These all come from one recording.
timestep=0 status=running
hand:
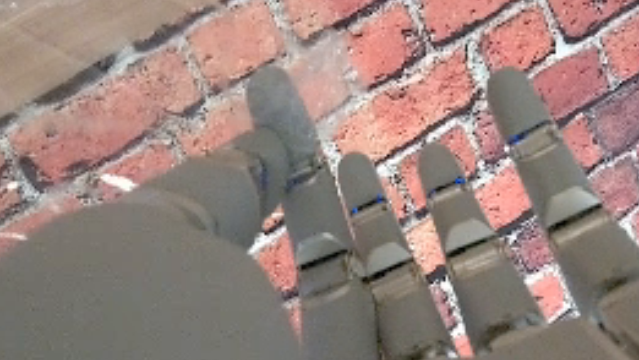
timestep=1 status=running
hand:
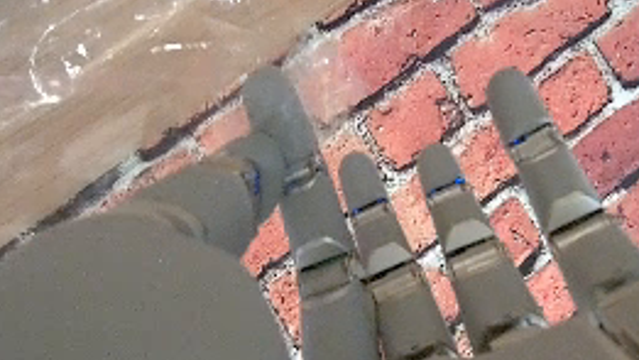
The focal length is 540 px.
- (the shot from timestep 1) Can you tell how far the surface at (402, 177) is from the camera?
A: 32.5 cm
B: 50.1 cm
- B: 50.1 cm
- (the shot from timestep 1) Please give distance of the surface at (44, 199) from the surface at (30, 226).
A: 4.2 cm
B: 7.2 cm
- A: 4.2 cm
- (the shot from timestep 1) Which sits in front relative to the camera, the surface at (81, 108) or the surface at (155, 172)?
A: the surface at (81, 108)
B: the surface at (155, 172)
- A: the surface at (81, 108)
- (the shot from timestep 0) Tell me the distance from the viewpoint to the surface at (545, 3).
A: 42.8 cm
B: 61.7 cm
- B: 61.7 cm
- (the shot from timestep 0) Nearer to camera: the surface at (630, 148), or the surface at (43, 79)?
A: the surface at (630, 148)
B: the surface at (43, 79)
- B: the surface at (43, 79)
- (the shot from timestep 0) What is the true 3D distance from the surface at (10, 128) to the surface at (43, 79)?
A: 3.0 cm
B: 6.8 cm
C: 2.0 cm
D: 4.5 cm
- B: 6.8 cm
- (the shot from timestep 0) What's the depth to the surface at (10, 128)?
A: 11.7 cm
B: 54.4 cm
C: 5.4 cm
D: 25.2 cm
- B: 54.4 cm
